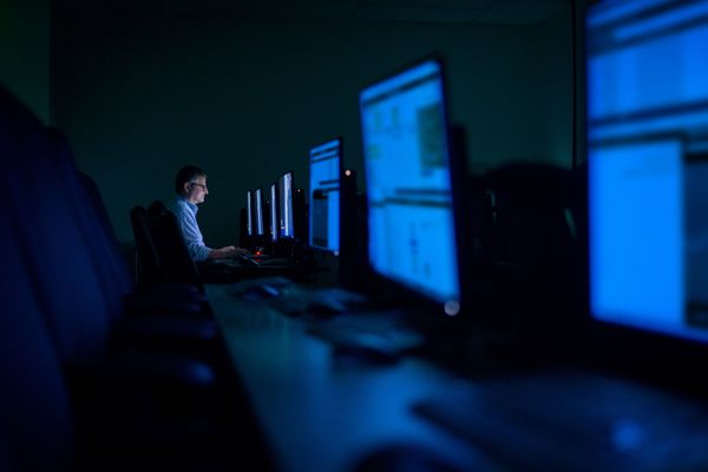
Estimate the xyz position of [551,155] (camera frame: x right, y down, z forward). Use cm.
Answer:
(204, -83, 626)

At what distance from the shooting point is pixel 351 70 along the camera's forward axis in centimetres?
578

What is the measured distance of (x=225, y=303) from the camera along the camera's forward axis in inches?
73.2

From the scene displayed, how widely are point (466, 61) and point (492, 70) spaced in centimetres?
30

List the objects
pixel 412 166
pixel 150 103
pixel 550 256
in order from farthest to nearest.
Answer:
pixel 150 103, pixel 412 166, pixel 550 256

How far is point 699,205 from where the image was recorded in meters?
0.69

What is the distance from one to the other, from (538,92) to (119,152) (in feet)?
13.6

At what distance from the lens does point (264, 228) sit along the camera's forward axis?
13.3 feet

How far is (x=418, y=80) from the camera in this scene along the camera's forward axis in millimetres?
1163

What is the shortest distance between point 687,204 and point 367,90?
0.93m

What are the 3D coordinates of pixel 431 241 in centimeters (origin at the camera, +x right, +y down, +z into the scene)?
(15, 1, 117)

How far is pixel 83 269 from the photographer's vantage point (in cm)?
134

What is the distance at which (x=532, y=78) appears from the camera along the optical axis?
630cm

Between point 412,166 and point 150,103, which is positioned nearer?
point 412,166

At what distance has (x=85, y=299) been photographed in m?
1.34

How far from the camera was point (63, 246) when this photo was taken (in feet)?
3.93

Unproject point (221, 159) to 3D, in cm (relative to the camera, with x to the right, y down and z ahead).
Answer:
(-122, -70, 556)

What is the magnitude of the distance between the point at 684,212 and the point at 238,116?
17.1 feet

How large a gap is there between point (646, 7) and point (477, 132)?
5510mm

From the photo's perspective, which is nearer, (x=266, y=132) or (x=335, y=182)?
(x=335, y=182)

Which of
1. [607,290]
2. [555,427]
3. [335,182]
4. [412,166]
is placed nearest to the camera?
[555,427]

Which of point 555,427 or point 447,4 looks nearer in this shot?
point 555,427

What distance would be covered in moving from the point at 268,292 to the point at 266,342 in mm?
681
